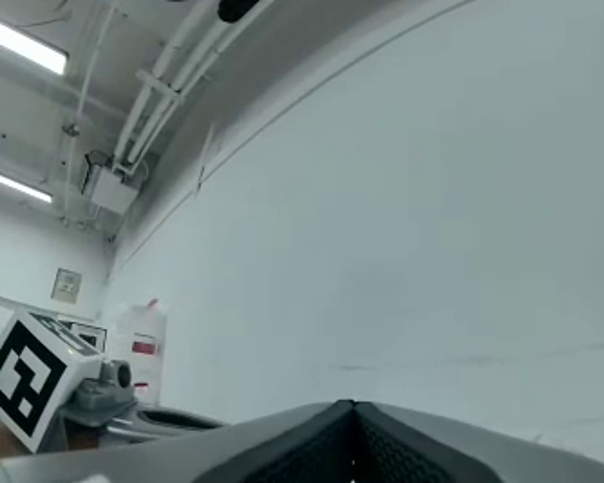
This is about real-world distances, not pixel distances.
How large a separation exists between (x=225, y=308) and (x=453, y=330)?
795 millimetres

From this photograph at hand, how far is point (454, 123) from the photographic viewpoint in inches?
21.94

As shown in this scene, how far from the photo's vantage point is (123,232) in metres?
4.063

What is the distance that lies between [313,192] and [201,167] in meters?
1.242

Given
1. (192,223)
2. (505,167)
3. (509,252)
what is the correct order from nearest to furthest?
(509,252) → (505,167) → (192,223)

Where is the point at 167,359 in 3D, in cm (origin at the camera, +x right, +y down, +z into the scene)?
(-69.4, 56.7, 127.3)

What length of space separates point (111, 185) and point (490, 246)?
3.588 metres

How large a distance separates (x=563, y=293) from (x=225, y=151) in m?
1.674

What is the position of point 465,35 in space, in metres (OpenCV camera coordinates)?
(0.448, -0.633, 0.628)

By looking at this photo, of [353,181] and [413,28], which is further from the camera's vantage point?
[413,28]

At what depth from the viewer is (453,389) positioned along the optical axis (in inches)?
14.54

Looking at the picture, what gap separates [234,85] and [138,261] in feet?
5.762

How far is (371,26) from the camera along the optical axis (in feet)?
3.452

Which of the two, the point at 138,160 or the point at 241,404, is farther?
the point at 138,160

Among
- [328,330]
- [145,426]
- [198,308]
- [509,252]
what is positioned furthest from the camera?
[198,308]

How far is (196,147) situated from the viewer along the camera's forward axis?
2180 mm

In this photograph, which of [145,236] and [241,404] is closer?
[241,404]

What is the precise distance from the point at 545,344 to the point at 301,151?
3.004 ft

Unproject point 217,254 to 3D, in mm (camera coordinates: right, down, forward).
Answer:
(-360, 50, 1177)

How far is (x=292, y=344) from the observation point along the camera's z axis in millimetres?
677

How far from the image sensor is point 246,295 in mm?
907

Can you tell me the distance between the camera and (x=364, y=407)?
3.65 inches

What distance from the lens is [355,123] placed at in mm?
817
